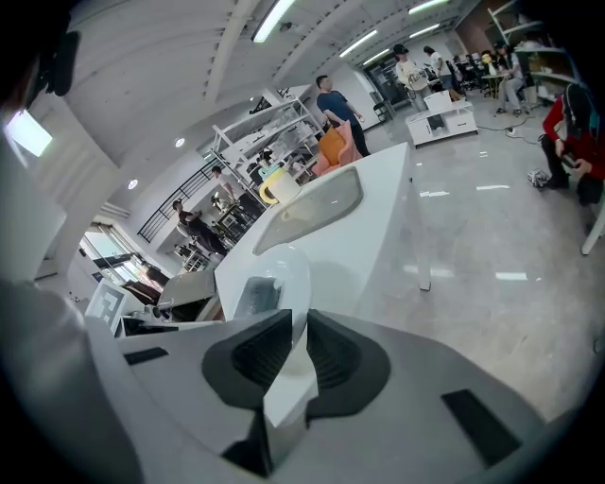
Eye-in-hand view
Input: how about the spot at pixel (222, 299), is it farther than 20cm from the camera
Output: yes
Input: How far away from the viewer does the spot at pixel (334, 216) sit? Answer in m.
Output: 0.275m
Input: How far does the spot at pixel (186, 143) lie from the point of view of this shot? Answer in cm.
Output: 387.1cm
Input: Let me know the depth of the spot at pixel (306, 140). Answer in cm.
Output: 236.0cm
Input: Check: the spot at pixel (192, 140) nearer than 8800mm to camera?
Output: yes
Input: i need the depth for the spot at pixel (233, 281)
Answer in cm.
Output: 42.6cm
